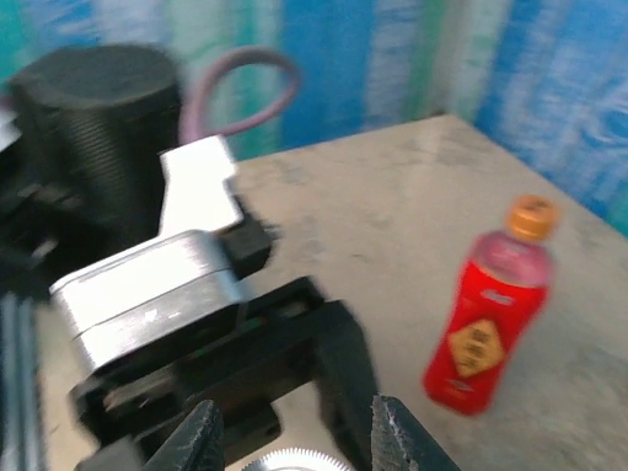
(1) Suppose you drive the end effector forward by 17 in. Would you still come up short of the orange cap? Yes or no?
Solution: no
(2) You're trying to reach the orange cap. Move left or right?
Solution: right
